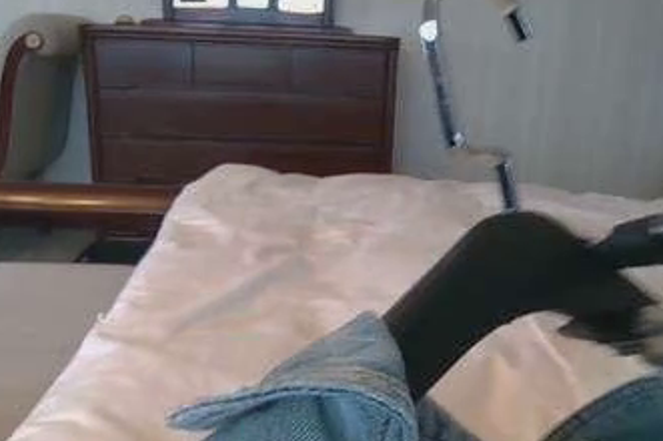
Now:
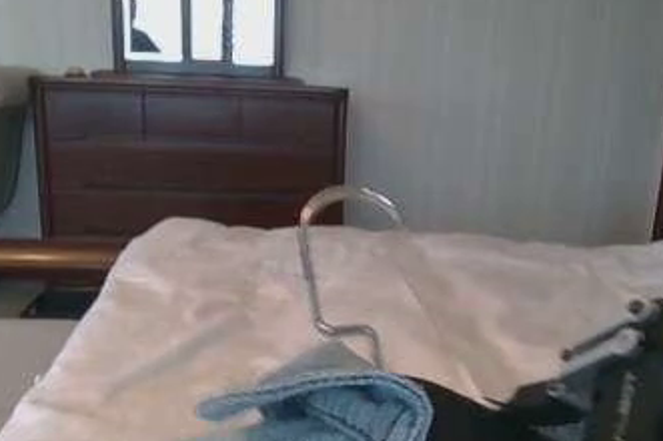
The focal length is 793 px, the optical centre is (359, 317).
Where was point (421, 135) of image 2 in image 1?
[472, 86]
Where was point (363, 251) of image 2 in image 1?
[419, 198]
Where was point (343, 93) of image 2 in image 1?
[393, 42]
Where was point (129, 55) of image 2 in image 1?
[177, 4]
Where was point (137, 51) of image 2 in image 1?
[185, 0]
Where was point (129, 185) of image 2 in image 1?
[178, 135]
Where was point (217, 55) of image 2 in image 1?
[264, 5]
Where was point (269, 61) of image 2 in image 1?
[318, 9]
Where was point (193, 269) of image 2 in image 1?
[249, 213]
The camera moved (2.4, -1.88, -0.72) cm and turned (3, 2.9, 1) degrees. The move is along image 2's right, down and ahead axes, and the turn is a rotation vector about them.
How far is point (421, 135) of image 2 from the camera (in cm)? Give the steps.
Match in image 1: (472, 86)
Lens distortion: small
With the camera's turn undone = (472, 86) rotated by (-3, -2.9, -1) degrees = (426, 130)
Disparity in x = 426 − 421 = 5 px, too small to triangulate
Estimated depth ≈ 347.8 cm
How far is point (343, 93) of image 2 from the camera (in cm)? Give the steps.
Match in image 1: (393, 42)
Lens distortion: small
With the camera's turn undone = (393, 42) rotated by (-3, -2.9, -1) degrees = (348, 88)
Disparity in x = 348 − 343 = 5 px, too small to triangulate
Estimated depth ≈ 293.3 cm
